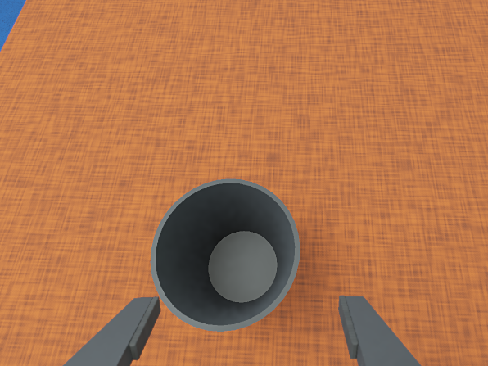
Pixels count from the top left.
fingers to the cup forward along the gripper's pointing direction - 138 millimetres
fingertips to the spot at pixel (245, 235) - 162 millimetres
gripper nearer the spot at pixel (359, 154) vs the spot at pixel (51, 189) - The spot at pixel (359, 154)
